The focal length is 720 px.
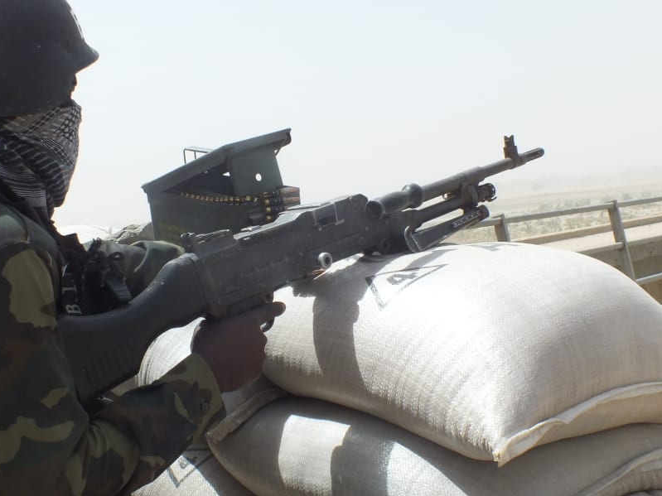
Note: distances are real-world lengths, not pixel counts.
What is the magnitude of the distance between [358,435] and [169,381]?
0.61 metres

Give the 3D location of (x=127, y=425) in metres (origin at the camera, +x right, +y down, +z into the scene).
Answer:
(-0.33, 0.28, 1.14)

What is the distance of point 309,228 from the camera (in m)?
1.67

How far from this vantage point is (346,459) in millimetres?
1622

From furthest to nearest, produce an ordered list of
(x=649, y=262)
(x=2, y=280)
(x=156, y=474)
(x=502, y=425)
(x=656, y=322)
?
1. (x=649, y=262)
2. (x=656, y=322)
3. (x=502, y=425)
4. (x=156, y=474)
5. (x=2, y=280)

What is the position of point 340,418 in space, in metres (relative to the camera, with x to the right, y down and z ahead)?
(0.02, 0.42, 1.76)

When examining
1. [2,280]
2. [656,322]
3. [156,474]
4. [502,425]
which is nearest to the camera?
[2,280]

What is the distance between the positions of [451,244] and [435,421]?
2.31 ft

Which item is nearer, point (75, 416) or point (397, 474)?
point (75, 416)

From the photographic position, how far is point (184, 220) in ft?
7.92

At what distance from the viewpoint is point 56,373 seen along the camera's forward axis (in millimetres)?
1022

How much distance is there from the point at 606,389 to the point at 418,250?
0.59 meters

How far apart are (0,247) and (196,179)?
1.36 meters

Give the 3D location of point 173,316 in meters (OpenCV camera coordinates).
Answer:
(-0.29, 0.13, 1.33)

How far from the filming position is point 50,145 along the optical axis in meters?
1.35

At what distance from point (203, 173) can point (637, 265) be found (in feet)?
21.5

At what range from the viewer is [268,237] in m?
1.58

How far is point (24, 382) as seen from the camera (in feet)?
3.25

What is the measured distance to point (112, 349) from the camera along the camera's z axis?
1.23 metres

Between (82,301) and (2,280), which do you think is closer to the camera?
(2,280)

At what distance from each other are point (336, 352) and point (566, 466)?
1.84ft

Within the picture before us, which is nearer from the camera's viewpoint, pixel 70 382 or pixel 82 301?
pixel 70 382

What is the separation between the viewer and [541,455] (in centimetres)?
159
